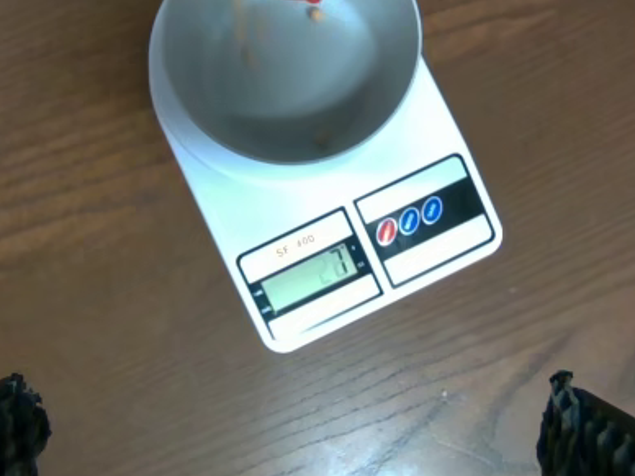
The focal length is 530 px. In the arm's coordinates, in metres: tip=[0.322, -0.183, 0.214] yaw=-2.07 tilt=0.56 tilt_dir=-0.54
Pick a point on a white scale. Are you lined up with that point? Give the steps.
White scale: pixel (342, 231)
Going straight down, the gripper lands at: (285, 327)
Gap right in the picture ≈ 0.032 m
Gap up in the picture ≈ 0.054 m
Picture right, in the arm's axes = (cos(yaw), sin(yaw)) = (cos(-2.07), sin(-2.07)) = (-0.479, -0.878)
Picture up, in the arm's axes = (-sin(yaw), cos(yaw)) = (0.878, -0.479)
Move = gap right × picture right + gap up × picture up = 0.032 × (-0.479, -0.878) + 0.054 × (0.878, -0.479) = (0.032, -0.054) m
Goal = tip + move = (0.322, -0.183) + (0.032, -0.054) = (0.354, -0.237) m
Length of the move = √(0.032² + (-0.054)²) = 0.063 m
Lined up (within 0.02 m)? 0.063 ≥ 0.02, so no
